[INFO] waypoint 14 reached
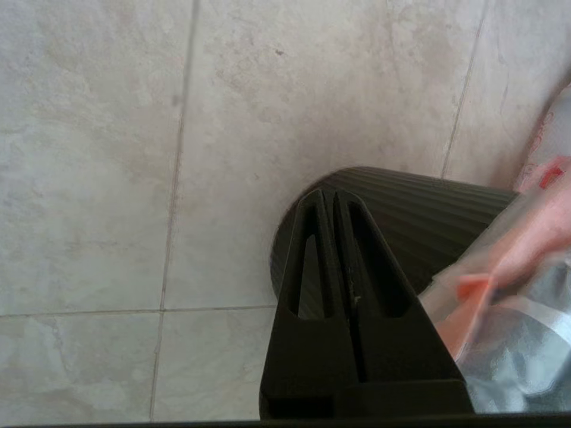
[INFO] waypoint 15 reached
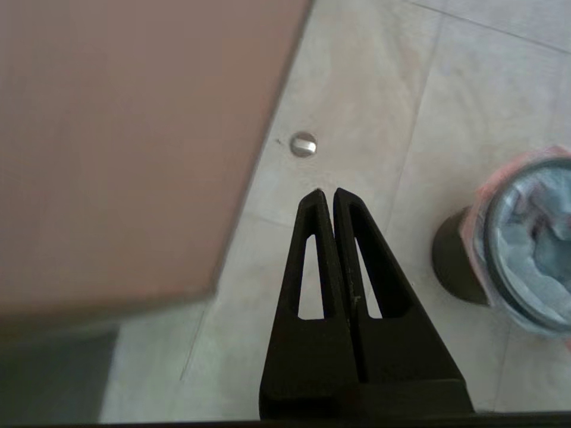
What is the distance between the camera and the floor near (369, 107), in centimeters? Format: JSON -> {"result_cm": 90.6}
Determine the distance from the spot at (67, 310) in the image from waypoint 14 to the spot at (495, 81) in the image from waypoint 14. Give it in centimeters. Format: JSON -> {"result_cm": 50.5}
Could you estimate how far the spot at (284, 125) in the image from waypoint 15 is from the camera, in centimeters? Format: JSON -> {"result_cm": 87.7}
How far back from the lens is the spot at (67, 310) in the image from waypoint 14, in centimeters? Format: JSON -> {"result_cm": 34.4}
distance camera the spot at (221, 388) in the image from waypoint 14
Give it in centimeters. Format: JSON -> {"result_cm": 42.2}
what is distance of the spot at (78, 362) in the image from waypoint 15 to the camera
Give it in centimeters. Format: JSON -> {"result_cm": 74.5}
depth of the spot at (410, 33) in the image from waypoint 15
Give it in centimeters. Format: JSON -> {"result_cm": 95.8}
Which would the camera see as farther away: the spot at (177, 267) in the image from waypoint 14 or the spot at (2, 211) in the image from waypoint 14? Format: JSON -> {"result": "spot at (177, 267) in the image from waypoint 14"}
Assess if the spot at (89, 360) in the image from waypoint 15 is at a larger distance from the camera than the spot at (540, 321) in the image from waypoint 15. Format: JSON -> {"result": true}
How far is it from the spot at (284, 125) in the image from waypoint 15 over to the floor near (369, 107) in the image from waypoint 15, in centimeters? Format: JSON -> {"result_cm": 20.8}
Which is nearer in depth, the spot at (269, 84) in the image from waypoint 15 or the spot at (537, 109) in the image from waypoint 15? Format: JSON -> {"result": "spot at (269, 84) in the image from waypoint 15"}
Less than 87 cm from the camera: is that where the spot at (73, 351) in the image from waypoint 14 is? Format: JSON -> {"result": true}
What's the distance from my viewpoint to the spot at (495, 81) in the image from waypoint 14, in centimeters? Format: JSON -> {"result_cm": 44.3}
